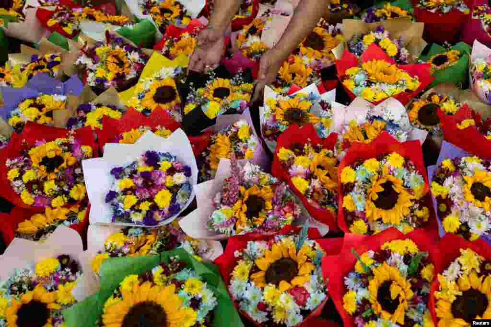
Input: Tell me how much more distant the surface at (91, 102) is than the bouquet of flowers at (145, 243).
Output: 36.2cm.
Input: Can you tell if the floral arrangement display at (384, 187) is closer to the camera than the surface at (173, 48)?
Output: Yep.
Input: If I'm looking through this camera, how far away is the sunflower at (283, 266)?
Output: 104.1cm.
Input: Find the distance between the surface at (127, 174) and the camera.
Output: 119.3cm.
